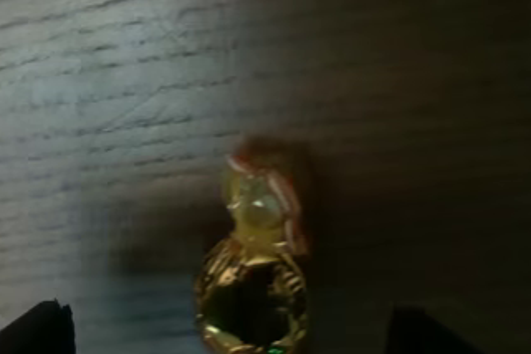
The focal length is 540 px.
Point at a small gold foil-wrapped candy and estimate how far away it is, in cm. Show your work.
Position in the image: (252, 318)
Edges: (197, 284), (305, 284)
Span in the image = 305 - 197 = 108 px
Actual span ~ 2.0 cm
Distance = focal length * actual span / span in the image = 540 * 2.0 / 108 = 10.0 cm
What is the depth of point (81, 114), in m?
0.105
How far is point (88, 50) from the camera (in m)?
0.103
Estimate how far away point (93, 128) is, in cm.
10.6
